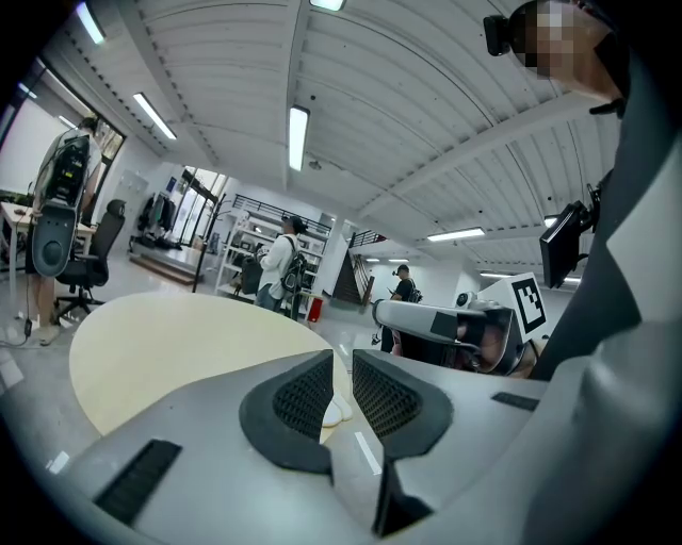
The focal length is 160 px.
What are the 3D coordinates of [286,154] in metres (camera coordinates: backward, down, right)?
(-2.214, -1.913, -0.911)

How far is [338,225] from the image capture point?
3889 mm

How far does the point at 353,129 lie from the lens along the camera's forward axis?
163.2 cm

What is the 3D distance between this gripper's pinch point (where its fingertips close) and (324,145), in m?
2.77

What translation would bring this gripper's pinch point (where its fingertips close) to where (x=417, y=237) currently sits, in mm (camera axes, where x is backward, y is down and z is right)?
(-4241, -1040, 2142)

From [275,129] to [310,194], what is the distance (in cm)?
187.6

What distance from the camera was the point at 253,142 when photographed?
215.9 cm

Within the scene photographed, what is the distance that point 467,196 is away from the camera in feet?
6.65

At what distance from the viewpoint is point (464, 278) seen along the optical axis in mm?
3948

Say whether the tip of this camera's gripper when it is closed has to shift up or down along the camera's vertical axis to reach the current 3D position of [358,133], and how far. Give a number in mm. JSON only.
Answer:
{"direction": "up", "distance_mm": 1821}

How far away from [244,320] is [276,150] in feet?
9.79

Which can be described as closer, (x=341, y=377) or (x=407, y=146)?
(x=341, y=377)

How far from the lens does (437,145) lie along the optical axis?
56.99 inches

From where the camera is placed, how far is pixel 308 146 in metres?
2.14

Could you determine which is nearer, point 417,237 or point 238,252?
point 238,252

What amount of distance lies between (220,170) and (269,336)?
174.16 inches

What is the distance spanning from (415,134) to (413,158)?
38.7 cm

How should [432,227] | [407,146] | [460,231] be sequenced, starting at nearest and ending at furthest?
[407,146]
[460,231]
[432,227]

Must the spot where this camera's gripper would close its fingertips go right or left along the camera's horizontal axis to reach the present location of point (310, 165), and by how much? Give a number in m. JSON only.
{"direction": "left", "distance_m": 0.470}

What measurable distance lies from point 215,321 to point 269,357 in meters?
0.30

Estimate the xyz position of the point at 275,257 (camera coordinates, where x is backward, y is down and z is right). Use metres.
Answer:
(-1.558, -0.153, -0.673)

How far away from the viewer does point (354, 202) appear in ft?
11.96

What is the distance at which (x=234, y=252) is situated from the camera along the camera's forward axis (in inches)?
121.79

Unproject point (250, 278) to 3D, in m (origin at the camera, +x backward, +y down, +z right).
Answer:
(-1.736, 0.072, -1.061)

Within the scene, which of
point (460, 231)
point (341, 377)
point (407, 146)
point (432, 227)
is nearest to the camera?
point (341, 377)

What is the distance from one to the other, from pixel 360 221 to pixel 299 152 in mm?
2460
